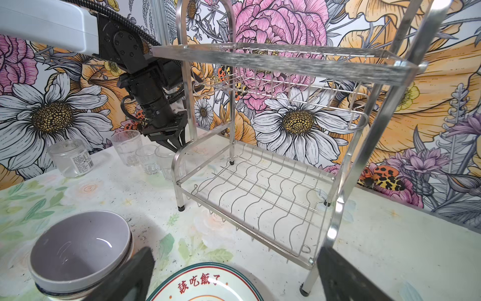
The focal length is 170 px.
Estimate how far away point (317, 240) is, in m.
0.37
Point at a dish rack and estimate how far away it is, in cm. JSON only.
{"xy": [263, 189], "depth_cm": 49.2}
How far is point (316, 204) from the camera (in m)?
0.46
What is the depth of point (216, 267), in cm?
29.2
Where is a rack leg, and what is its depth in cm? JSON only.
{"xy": [306, 286], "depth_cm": 27.8}
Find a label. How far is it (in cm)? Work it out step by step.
Location: (82, 161)
Edges: (79, 154), (87, 171)
Span in the image = sqrt((87 - 79)^2 + (171 - 154)^2) = 19 px
Actual span ≈ 5.4 cm
Depth = focal length * actual span / span in the image = 170 * 5.4 / 19 = 48.3 cm
